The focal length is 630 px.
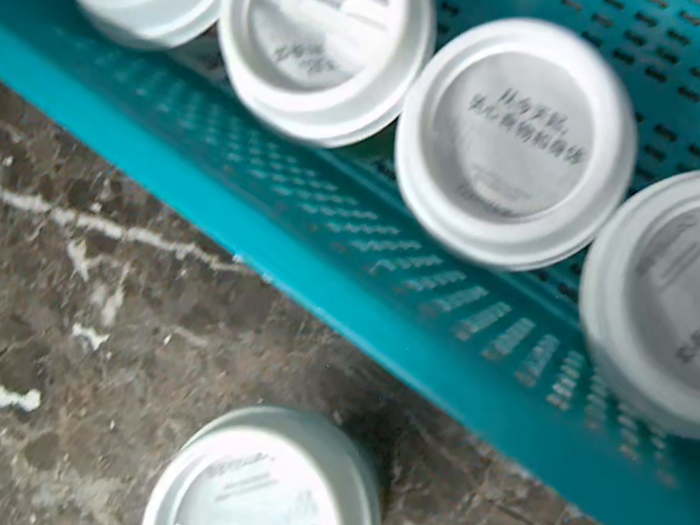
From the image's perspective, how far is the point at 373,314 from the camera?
6.38 inches

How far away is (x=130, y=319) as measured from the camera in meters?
0.30

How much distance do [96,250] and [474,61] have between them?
204 mm

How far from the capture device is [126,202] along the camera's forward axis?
1.028ft

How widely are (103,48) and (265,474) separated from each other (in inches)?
5.82

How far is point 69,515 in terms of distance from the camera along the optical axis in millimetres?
298

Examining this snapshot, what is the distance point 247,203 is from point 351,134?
1.95 inches

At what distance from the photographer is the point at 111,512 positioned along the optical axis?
0.29 meters

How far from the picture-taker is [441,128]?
0.19 metres

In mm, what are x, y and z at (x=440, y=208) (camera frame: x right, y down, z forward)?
(28, -15, 185)

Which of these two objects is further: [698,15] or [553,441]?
[698,15]

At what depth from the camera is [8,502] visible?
307 mm

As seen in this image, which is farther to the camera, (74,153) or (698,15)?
(74,153)

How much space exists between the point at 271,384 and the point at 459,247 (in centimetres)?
12.3

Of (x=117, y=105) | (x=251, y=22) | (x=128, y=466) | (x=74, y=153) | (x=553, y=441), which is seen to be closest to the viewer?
(x=553, y=441)

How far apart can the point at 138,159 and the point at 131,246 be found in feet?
0.43

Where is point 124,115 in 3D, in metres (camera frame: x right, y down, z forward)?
(-0.062, -0.039, 0.191)

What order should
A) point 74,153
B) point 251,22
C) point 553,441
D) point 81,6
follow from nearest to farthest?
point 553,441 < point 251,22 < point 81,6 < point 74,153

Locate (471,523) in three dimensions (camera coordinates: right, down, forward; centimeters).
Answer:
(5.0, 9.6, 24.6)

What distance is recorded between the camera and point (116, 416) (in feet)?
0.98

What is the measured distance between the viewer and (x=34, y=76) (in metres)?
0.20

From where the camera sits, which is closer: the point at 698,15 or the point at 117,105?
the point at 117,105

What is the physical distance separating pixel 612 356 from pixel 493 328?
0.121 feet
